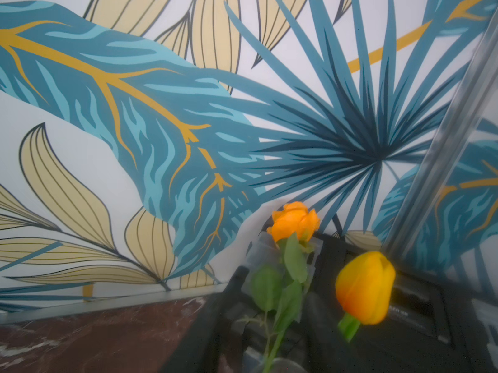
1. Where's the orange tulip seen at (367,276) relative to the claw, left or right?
right
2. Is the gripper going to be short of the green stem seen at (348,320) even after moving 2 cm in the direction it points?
yes
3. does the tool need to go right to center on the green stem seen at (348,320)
yes
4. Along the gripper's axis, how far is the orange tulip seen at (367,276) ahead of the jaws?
approx. 3.5 cm
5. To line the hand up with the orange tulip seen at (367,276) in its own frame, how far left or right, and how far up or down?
right: 6.8 cm and down: 2.4 cm
